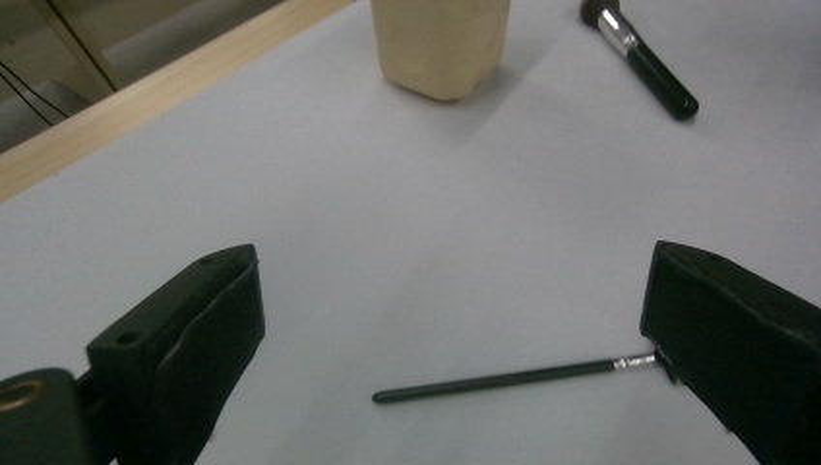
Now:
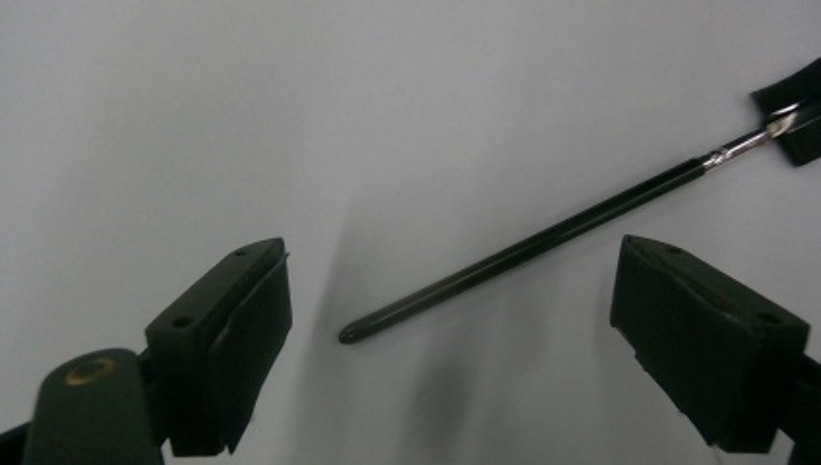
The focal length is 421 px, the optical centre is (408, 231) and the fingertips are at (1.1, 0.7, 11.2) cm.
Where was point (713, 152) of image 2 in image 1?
[621, 358]
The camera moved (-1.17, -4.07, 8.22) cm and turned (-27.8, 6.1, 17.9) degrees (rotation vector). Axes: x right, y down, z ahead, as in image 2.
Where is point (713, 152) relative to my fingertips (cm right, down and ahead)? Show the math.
Same point in image 1: (621, 358)
Lens distortion: small
Without the rotation = (621, 358) rotated by (27.8, -6.1, -17.9) degrees = (565, 89)
Shift in x = 565 - 713 = -148 px
Pixels from centre = 565 - 408 = 157 px
Depth = (focal length * move right - pixels from centre * move ahead) / shift = (421 * (-1.17) - 157 * 8.22) / (-148) = (-492.57 - 1290.54) / (-148) = -1783.11 / (-148) = 12.0 cm
Right of the camera = (x - centre x) * depth / focal length = (713 - 408) * 12.0 / 421 = 8.7 cm
Down from the camera = (y - centre y) * depth / focal length = (152 - 231) * 12.0 / 421 = -2.3 cm
From the fingertips = (right, down, depth) - fingertips = (8.7, -2.3, 12.0) - (1.1, 0.7, 11.2) = (7.6, -3.0, 0.8) cm
If I closed now, would that point be between the fingertips? no
